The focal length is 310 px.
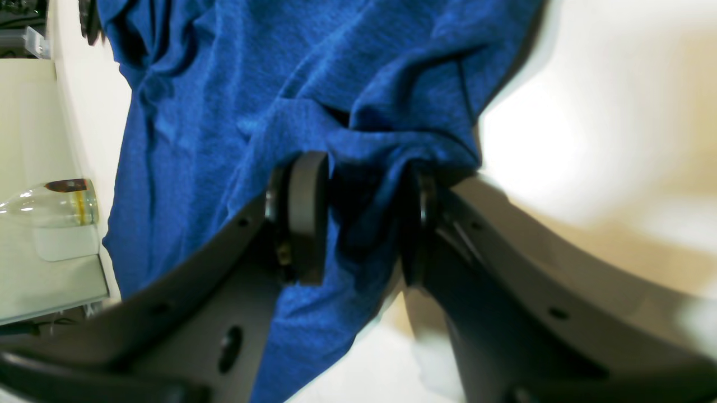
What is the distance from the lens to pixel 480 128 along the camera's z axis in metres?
0.09

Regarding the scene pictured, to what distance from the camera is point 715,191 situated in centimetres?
6.5
